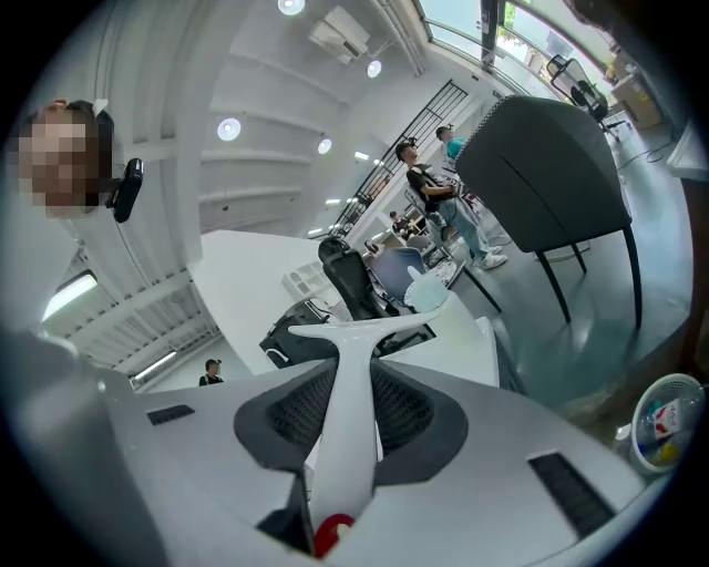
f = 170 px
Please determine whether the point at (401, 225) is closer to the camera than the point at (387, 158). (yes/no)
Yes.

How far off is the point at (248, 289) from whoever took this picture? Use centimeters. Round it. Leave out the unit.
252

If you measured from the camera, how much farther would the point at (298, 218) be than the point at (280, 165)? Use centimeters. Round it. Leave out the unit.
216

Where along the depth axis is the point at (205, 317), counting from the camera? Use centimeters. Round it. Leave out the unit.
286

